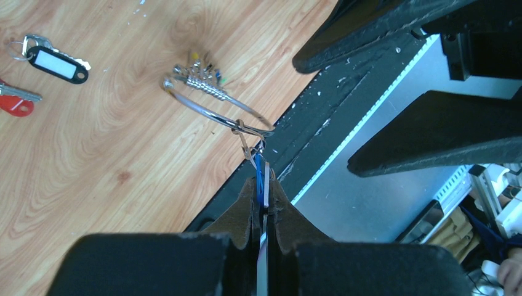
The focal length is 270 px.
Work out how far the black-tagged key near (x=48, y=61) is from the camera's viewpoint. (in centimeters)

25.0 centimeters

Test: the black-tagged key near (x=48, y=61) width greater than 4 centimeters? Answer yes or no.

No

